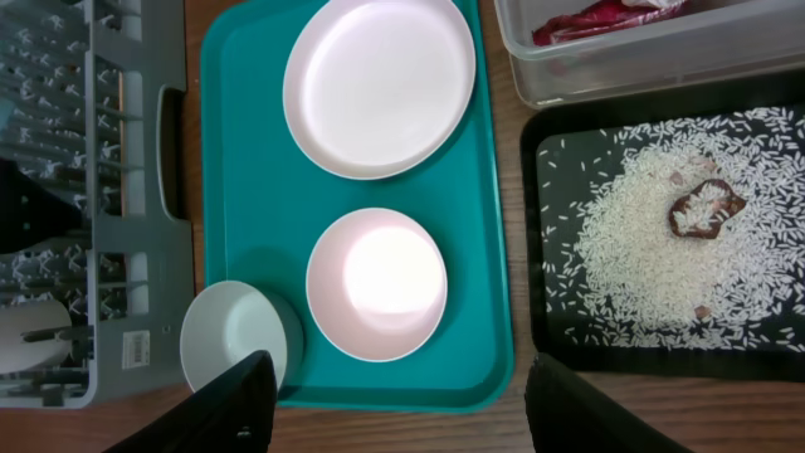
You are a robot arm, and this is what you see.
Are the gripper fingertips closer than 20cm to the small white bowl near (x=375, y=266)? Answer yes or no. no
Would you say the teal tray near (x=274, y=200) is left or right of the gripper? left
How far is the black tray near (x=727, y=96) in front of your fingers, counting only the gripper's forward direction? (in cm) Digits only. 22.6
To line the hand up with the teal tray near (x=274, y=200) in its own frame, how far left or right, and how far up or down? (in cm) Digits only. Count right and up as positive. (-12.9, -7.9)
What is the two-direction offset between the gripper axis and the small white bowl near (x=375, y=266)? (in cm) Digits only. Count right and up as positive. (-2.2, -11.0)
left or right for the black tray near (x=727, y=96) right
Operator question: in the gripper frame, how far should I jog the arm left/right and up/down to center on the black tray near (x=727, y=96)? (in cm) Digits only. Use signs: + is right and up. (23.0, 3.5)
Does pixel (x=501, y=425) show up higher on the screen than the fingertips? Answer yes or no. no
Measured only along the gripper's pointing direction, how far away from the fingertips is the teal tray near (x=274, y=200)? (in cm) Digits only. 31.6
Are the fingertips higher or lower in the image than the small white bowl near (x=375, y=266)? lower
